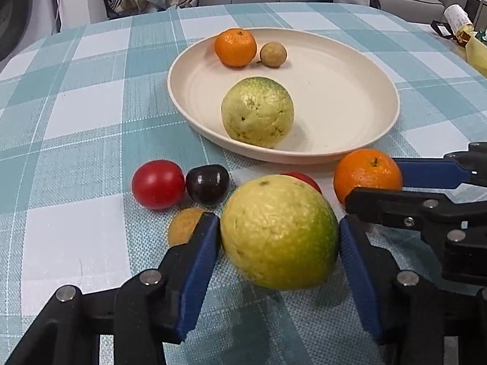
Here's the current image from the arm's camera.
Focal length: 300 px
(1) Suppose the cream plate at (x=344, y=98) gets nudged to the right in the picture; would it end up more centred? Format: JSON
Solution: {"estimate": "no"}
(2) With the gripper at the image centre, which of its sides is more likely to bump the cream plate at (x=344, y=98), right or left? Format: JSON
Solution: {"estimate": "right"}
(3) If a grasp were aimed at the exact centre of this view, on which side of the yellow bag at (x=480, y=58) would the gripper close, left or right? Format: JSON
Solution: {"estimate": "left"}
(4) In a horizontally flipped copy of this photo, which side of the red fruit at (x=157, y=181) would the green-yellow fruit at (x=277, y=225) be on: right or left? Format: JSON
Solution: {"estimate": "left"}
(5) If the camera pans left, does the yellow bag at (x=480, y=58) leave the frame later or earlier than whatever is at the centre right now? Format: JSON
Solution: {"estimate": "earlier"}
